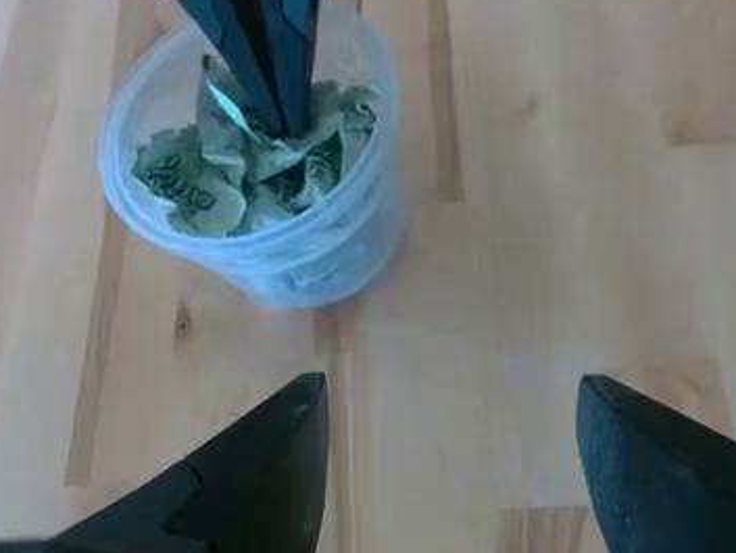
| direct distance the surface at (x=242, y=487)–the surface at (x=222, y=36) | 173 millimeters. |
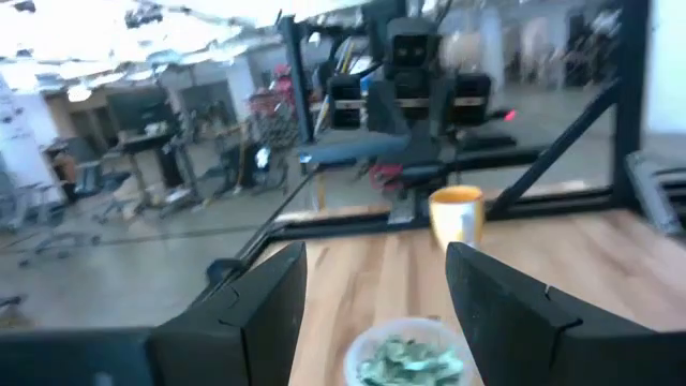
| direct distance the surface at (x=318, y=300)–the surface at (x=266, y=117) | 3690 millimeters. |
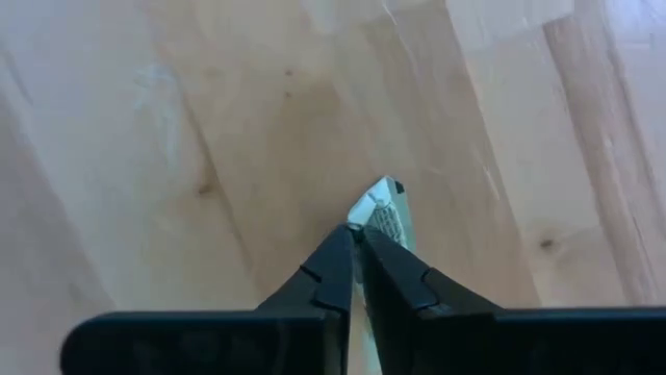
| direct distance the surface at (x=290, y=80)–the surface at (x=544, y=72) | 85 millimeters. |
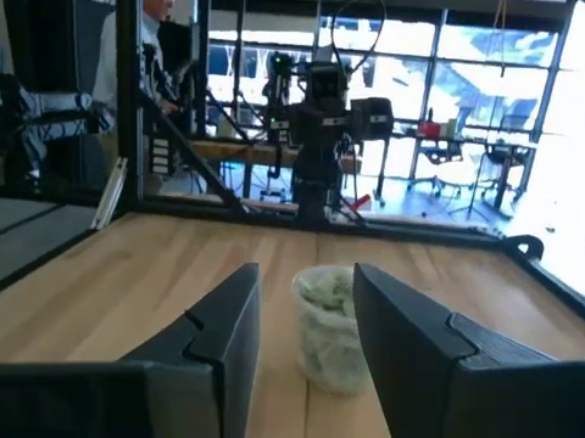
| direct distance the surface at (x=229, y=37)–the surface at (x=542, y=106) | 3422 millimeters. |
